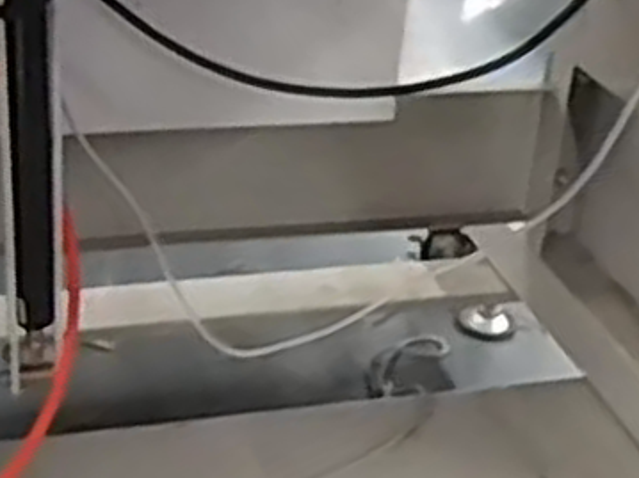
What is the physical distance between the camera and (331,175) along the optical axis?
122.9cm

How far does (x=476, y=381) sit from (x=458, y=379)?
0.75 inches

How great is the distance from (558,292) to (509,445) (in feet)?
0.625

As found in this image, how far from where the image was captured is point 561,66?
1.177m

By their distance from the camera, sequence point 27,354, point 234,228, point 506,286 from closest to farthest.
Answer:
1. point 27,354
2. point 234,228
3. point 506,286

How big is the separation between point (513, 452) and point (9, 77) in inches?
21.32

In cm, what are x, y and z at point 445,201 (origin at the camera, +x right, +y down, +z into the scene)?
(12.7, -3.8, 126.3)

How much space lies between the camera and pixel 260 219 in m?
1.208

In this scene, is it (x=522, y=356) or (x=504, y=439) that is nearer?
(x=504, y=439)

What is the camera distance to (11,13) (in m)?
0.755

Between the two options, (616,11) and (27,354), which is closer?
(27,354)

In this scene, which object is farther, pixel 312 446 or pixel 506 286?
pixel 506 286

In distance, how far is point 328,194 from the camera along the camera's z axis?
1.233 meters

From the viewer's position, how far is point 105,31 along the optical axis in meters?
0.948

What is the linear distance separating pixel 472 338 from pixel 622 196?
299 millimetres

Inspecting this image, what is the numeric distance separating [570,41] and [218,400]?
50.4cm

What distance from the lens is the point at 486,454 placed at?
1065 millimetres

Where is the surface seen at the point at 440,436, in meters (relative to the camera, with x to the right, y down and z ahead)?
(0.104, 0.170, 1.083)

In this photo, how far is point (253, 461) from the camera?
1062 mm

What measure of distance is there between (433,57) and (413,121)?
1170 millimetres

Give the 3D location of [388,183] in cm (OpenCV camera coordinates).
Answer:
(6.9, -5.5, 124.5)

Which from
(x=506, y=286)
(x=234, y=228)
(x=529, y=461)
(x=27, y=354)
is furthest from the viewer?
(x=506, y=286)

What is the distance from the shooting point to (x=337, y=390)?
128.3 cm
